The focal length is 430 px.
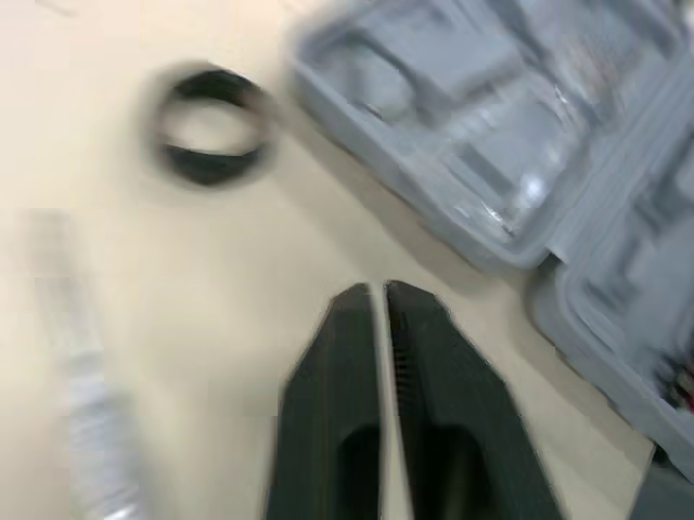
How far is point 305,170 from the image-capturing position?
157mm

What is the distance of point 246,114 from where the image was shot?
0.160 m

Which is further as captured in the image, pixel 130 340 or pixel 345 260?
pixel 345 260

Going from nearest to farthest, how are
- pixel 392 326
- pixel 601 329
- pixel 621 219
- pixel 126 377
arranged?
pixel 392 326
pixel 126 377
pixel 601 329
pixel 621 219

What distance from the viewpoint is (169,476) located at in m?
0.115

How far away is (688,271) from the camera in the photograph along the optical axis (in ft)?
0.564

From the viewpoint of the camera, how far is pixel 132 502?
0.368ft

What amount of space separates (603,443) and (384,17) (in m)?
0.182

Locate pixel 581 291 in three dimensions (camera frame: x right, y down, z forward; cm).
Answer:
(8.4, 1.1, 15.1)

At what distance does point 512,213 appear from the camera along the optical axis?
160 millimetres

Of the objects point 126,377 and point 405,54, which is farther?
point 405,54

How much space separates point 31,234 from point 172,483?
0.285ft

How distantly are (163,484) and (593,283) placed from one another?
0.152 metres

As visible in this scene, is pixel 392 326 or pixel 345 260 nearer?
pixel 392 326

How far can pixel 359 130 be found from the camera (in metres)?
0.155

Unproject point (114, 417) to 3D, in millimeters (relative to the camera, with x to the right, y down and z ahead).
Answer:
(-64, 44, 119)

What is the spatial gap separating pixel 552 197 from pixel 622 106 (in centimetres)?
7.2

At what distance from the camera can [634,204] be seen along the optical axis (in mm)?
171

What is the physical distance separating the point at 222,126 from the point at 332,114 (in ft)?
0.133

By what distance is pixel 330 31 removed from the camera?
0.557 ft

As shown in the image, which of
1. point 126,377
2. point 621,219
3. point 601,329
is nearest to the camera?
point 126,377

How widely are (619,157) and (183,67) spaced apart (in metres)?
0.184

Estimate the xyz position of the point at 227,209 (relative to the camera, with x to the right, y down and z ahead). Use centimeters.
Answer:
(-4.0, -1.7, 14.7)
